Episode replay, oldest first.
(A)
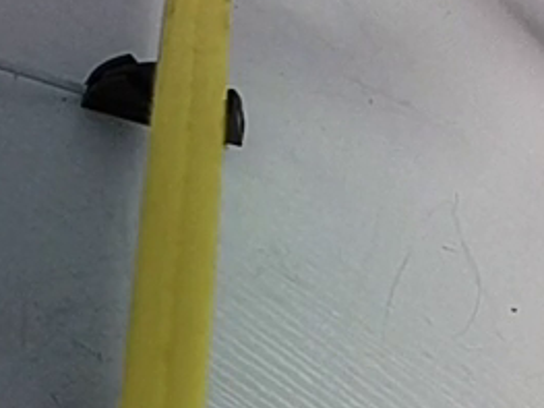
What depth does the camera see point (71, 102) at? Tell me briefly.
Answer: Roughly 29.9 centimetres.
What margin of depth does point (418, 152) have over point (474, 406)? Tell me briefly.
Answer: About 5.6 centimetres further away.
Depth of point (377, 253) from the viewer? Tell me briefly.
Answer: The camera is 35.1 centimetres from point (377, 253).
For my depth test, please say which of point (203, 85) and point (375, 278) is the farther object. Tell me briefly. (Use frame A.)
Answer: Point (375, 278), by depth.
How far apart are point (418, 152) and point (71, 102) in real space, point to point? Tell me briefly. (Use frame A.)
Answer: The distance is about 20.0 centimetres.
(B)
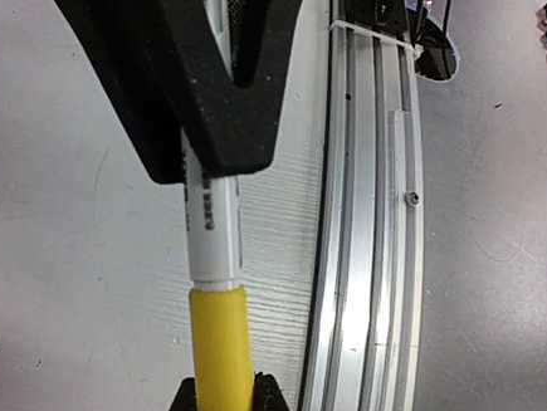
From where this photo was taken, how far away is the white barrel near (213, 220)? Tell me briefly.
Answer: That's 7.5 centimetres.
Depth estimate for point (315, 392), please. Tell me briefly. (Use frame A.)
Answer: The depth is 29.9 centimetres.
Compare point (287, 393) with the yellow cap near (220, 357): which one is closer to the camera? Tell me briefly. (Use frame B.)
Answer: The yellow cap near (220, 357), I think.
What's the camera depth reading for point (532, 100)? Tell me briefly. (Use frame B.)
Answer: Somewhere near 47.1 centimetres.
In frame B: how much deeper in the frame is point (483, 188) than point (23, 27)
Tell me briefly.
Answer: It's 9.2 centimetres farther away.
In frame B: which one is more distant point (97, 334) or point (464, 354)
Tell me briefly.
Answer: Point (464, 354), by depth.
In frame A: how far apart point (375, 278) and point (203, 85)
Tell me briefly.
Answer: I'd say 29.0 centimetres.
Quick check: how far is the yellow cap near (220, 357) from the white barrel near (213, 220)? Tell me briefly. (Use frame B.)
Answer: Close to 2.5 centimetres.
